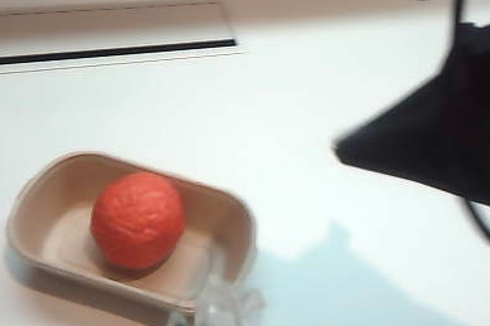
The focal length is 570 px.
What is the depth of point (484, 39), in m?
0.24
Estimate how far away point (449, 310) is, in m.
0.48
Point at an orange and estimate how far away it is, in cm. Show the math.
Pixel: (137, 214)
Opposite edges: (95, 242), (180, 200)
Size in pixels = sqrt((180 - 95)^2 + (242 - 200)^2) = 95 px
True size: about 7.1 cm
Distance = focal length * true size / size in pixels = 570 * 7.1 / 95 = 42.6 cm
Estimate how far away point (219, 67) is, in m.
0.68
